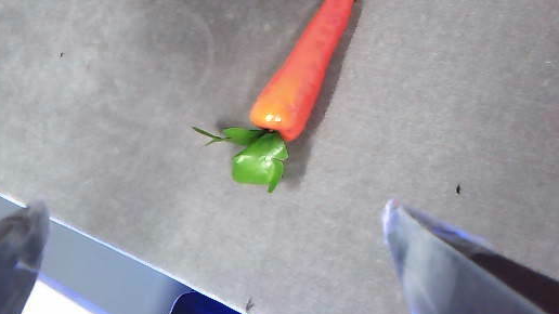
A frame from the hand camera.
Input: Give me the side offset to the carrot at 283,107, measured from the fingertips.
[A] 2 in to the left
[B] 2 in to the right
Output: B
Input: tcp to the carrot at 283,107 along the approach axis, how far
[A] 8 in
[B] 4 in
Output: A
